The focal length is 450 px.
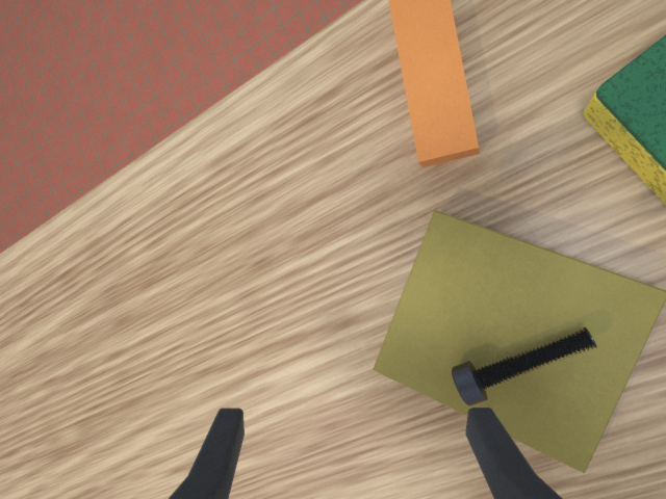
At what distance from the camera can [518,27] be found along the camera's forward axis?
0.754 ft

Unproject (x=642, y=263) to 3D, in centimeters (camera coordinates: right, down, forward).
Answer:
(14.7, 0.7, 21.2)

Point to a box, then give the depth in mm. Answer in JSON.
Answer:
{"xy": [509, 315], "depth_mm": 213}

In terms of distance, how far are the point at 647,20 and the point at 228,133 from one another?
23.3 centimetres

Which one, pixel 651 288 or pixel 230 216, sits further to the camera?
pixel 230 216

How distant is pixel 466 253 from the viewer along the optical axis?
0.219 meters

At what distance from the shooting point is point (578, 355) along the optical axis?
20.3cm

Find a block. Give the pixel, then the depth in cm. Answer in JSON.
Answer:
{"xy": [434, 80], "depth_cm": 22.8}

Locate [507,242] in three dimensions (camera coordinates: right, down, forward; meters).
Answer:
(0.083, -0.003, 0.213)

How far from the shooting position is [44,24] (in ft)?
4.779

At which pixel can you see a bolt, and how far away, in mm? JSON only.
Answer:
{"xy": [506, 369], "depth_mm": 202}

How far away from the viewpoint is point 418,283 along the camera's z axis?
0.747ft

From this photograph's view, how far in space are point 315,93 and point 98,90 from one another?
138.1 centimetres

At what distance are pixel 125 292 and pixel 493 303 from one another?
0.819 ft

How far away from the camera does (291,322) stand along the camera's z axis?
275mm

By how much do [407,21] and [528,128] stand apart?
0.275ft

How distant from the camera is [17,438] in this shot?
35.9cm

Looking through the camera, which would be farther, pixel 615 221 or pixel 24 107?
pixel 24 107

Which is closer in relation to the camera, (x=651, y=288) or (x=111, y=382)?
(x=651, y=288)

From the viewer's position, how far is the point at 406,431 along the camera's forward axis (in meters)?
0.251
